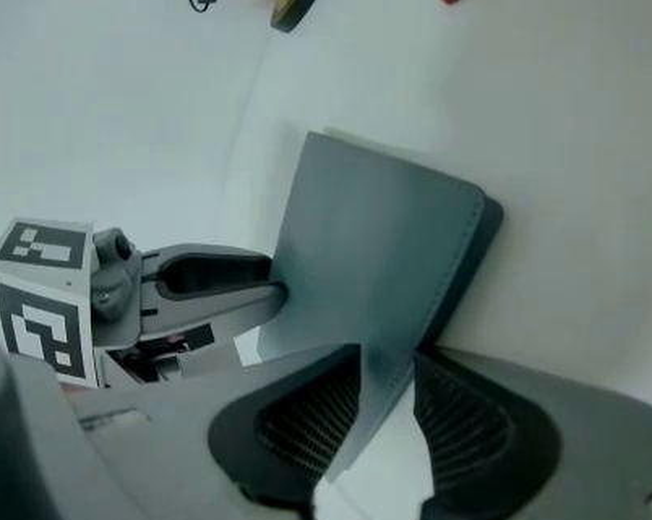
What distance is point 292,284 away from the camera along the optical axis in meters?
0.175

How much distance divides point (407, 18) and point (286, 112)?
0.564 feet

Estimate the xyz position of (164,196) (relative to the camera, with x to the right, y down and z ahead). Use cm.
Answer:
(-32.9, -11.5, 46.1)

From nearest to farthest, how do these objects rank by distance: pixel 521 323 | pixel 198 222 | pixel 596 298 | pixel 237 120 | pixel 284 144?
pixel 596 298 < pixel 521 323 < pixel 284 144 < pixel 237 120 < pixel 198 222

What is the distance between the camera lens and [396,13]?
108mm

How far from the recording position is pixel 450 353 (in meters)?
0.097

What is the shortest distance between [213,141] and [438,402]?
0.515 metres

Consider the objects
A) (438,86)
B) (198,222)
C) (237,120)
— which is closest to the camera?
(438,86)

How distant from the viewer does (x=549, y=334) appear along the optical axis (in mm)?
61

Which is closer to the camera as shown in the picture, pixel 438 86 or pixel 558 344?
pixel 558 344

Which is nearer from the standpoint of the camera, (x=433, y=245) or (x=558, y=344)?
(x=558, y=344)

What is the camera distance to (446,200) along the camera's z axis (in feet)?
0.299

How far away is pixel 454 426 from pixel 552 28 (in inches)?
6.17

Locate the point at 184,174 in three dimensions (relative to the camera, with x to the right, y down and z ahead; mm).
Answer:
(-284, -157, 448)

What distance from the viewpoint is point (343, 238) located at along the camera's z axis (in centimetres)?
13.6

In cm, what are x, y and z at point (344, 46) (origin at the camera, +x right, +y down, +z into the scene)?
(0.7, -17.4, 15.6)

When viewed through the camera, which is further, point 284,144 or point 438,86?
point 284,144

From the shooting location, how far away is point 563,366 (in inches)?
2.20

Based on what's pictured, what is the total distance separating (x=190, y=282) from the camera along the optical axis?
0.213 meters

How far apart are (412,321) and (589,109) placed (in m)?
0.110

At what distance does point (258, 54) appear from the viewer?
351 millimetres

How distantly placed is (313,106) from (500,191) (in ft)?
0.596

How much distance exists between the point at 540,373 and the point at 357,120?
6.48 inches
